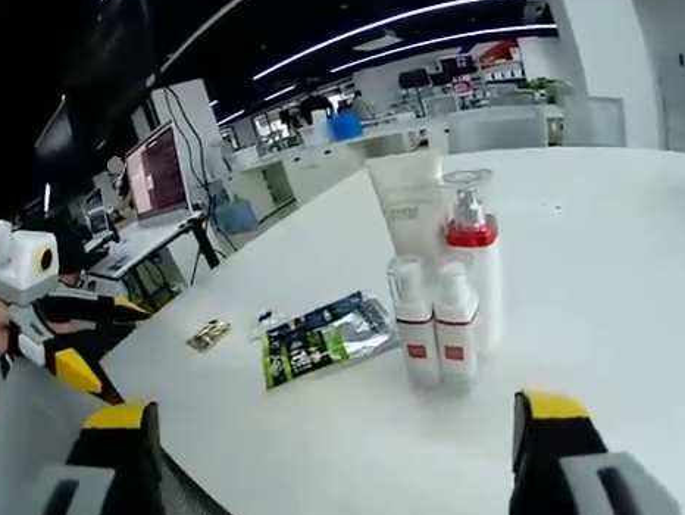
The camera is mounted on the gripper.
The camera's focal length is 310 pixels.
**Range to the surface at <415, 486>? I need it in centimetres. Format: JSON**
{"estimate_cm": 16.9}

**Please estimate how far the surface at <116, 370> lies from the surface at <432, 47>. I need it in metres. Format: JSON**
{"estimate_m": 5.904}

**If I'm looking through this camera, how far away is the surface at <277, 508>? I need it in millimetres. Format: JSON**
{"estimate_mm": 174}

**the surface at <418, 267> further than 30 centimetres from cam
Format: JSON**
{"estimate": false}

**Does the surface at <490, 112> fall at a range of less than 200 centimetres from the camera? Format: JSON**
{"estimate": true}

